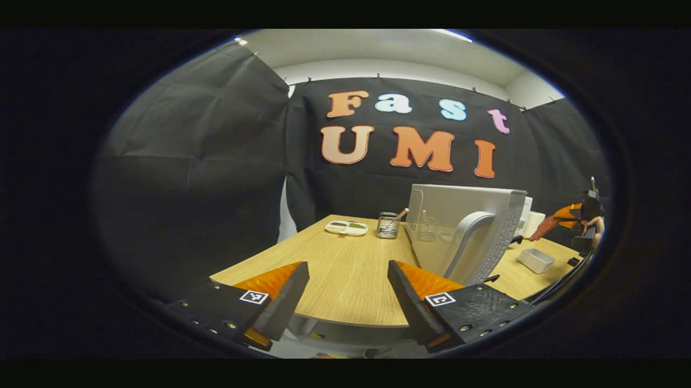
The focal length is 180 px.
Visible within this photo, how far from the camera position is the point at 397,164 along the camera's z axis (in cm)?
92.5

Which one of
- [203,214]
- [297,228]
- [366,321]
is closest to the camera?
[366,321]

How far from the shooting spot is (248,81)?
0.652m

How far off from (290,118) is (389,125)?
66.3 centimetres

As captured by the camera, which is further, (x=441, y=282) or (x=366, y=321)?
(x=366, y=321)

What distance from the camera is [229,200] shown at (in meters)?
0.715

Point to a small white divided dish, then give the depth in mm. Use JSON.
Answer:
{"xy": [347, 228], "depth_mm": 691}

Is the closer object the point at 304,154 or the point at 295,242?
the point at 295,242

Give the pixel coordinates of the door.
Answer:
(489, 215)

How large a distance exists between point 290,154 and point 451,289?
113.8 centimetres

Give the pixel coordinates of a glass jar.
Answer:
(387,226)

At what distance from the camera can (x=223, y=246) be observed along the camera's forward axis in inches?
27.05

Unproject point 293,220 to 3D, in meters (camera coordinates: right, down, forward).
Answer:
(-0.370, 0.188, 1.165)

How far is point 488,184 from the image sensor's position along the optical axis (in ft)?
2.654

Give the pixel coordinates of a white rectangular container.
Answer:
(535, 259)

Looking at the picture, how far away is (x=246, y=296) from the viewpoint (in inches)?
2.85

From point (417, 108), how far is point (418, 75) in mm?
426

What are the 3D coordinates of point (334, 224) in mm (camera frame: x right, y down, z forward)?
(-49, 134, 720)

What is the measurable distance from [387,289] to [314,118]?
3.671 feet

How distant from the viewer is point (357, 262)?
415 mm

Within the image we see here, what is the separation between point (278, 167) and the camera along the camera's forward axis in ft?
3.397
